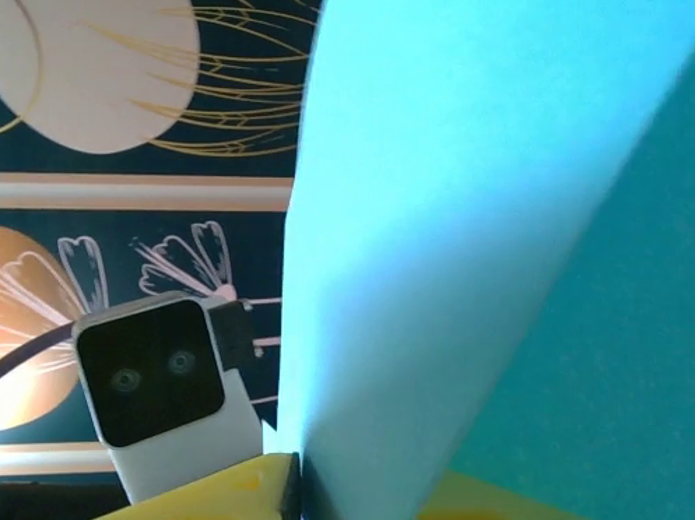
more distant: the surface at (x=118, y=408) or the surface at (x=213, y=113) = the surface at (x=213, y=113)
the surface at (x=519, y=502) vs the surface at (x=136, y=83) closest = the surface at (x=519, y=502)
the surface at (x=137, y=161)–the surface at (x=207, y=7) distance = 0.202 m
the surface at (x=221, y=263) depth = 0.694 m
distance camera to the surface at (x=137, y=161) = 0.663 m
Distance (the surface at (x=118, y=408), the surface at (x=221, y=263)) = 0.533 m
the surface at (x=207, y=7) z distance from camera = 0.656 m
